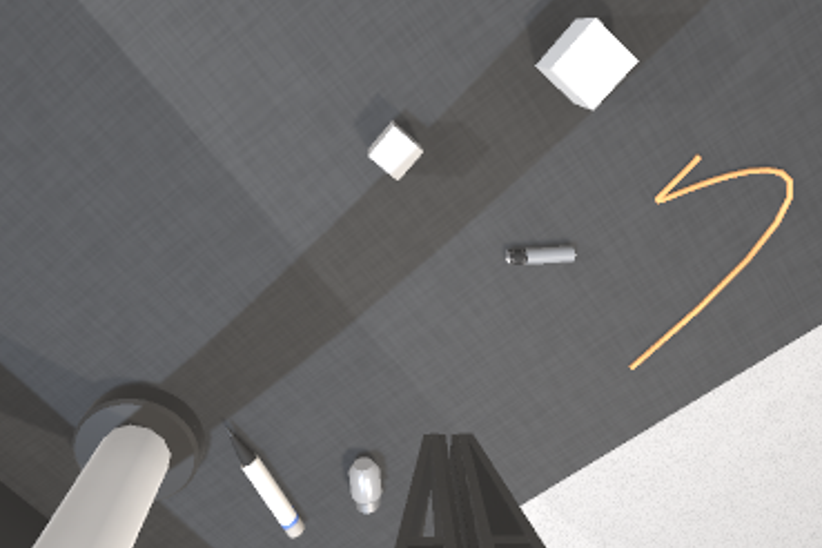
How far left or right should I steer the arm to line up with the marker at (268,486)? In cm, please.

My estimate is 10.1 cm to the left.

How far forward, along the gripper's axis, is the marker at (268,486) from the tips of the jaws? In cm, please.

Close to 29.3 cm.

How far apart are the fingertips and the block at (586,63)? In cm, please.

I'd put it at 29.4 cm.

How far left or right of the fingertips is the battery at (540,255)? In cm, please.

Probably 9.0 cm to the right.

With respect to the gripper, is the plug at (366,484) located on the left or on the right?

I'm going with left.

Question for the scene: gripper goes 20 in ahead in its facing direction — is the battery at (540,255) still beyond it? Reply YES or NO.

NO

